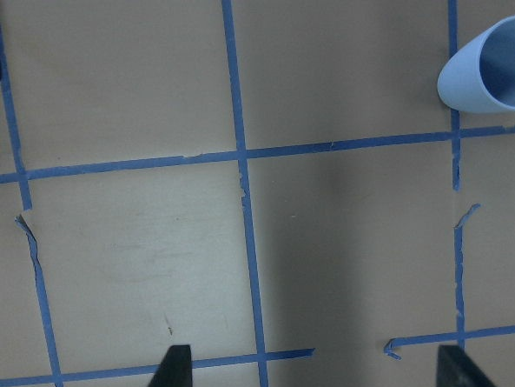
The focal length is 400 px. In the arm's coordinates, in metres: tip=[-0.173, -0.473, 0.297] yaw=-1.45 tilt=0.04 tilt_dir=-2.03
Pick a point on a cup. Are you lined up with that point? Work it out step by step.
Cup: pixel (497, 74)
Going straight down, the gripper lands at: (282, 227)
Offset right in the picture: about 0.223 m
Offset up in the picture: about 0.162 m
Picture right, in the arm's axes = (cos(yaw), sin(yaw)) = (cos(-1.45), sin(-1.45)) = (0.121, -0.993)
Picture up, in the arm's axes = (-sin(yaw), cos(yaw)) = (0.993, 0.121)
Move = offset right * picture right + offset up * picture up = 0.223 * (0.121, -0.993) + 0.162 * (0.993, 0.121) = (0.188, -0.202) m
Goal = tip + move = (-0.173, -0.473) + (0.188, -0.202) = (0.015, -0.675) m
Distance to move = sqrt(0.188^2 + (-0.202)^2) = 0.276 m
Lined up (within 0.02 m)? 0.276 >= 0.02, so no
